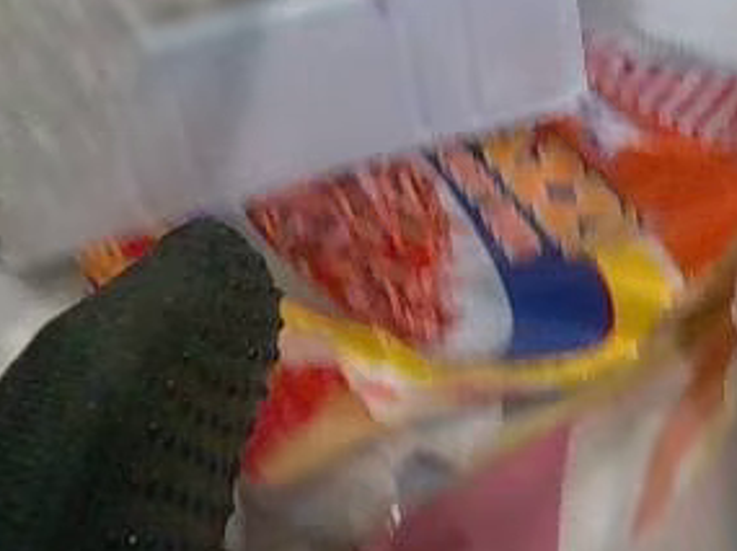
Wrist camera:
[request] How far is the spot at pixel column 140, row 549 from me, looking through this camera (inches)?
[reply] 2.9 inches
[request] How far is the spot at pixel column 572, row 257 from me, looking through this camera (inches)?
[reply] 6.3 inches
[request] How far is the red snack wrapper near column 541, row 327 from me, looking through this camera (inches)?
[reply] 6.1 inches
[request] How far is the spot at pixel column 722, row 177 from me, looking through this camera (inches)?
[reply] 6.0 inches
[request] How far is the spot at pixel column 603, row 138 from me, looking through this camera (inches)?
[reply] 6.8 inches
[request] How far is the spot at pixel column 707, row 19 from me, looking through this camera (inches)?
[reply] 9.3 inches
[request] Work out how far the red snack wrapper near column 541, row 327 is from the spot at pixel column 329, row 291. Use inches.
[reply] 1.3 inches
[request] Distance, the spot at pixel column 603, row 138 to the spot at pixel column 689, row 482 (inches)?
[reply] 2.3 inches
